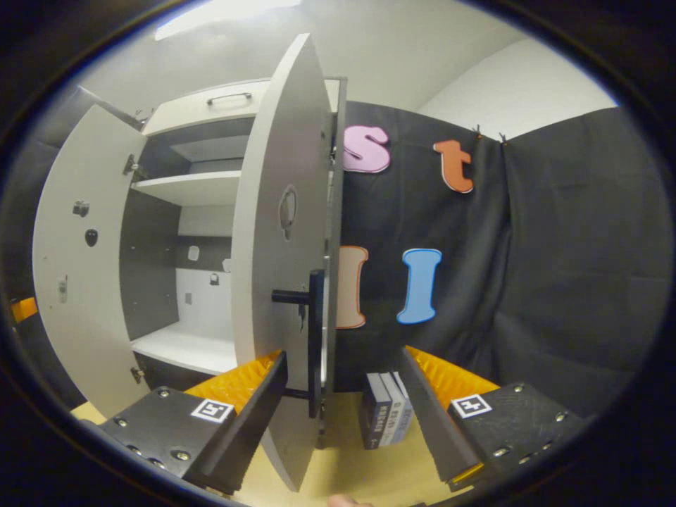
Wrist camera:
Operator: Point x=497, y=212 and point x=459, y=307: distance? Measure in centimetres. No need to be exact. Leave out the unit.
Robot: 44
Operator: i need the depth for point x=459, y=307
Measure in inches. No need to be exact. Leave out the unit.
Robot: 28
